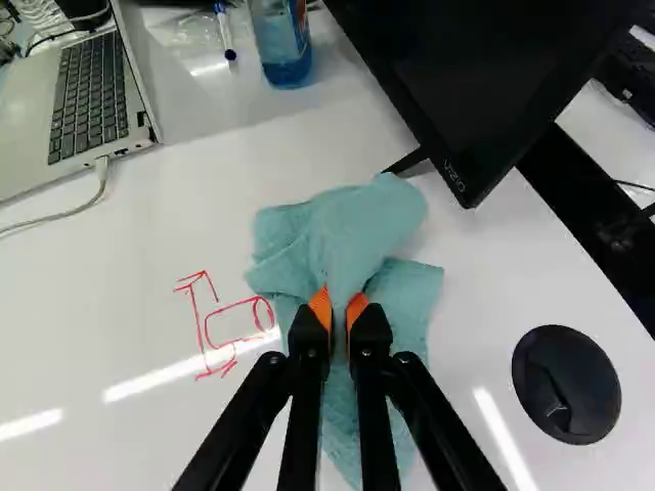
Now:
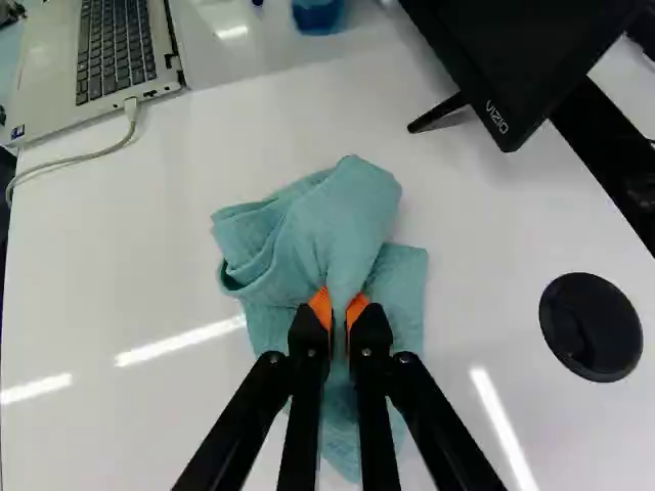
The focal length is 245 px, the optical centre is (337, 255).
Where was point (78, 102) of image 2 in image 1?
[50, 161]
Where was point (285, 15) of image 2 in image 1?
[257, 70]
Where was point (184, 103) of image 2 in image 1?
[156, 160]
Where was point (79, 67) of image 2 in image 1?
[53, 124]
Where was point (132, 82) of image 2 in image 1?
[104, 140]
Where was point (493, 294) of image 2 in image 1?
[465, 352]
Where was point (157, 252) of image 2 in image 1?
[119, 318]
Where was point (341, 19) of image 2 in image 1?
[310, 73]
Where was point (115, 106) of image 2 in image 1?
[86, 165]
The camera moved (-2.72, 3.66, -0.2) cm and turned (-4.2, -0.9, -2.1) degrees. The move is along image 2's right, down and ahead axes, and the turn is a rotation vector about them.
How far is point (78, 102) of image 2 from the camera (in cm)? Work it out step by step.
Same point in image 1: (50, 161)
Lens distortion: too large to triangulate
Depth by eye ~ 27.7 cm
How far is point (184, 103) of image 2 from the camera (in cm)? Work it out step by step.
Same point in image 1: (156, 160)
Lens distortion: small
Without the rotation = (156, 160) rotated by (4.2, 0.9, 2.1) degrees = (160, 133)
Disparity in y = 133 - 103 = 30 px
Pixels from centre = 133 - 255 = -122 px
Depth = (focal length * move down - pixels from centre * move ahead) / disparity = (245 * 3.66 - (-122) * (-0.2)) / 30 = (896.7 - 24.4) / 30 = 872.3 / 30 = 29.1 cm
